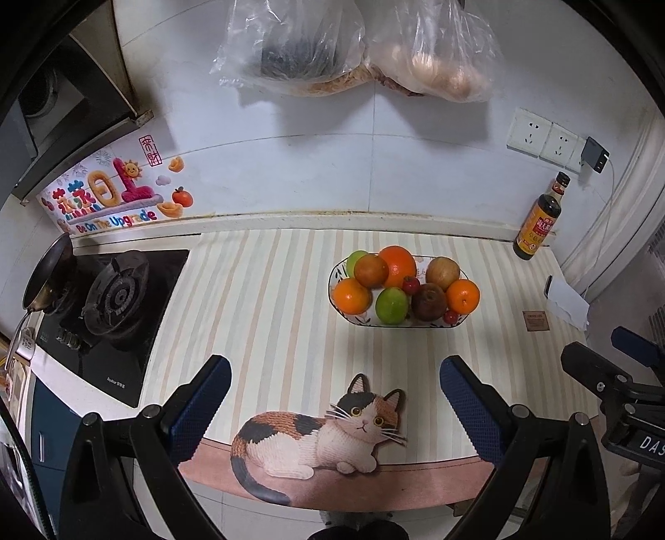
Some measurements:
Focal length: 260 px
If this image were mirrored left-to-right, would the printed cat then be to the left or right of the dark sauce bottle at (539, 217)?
right

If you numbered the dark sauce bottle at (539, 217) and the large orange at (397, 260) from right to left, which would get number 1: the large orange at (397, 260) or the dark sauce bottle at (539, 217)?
the dark sauce bottle

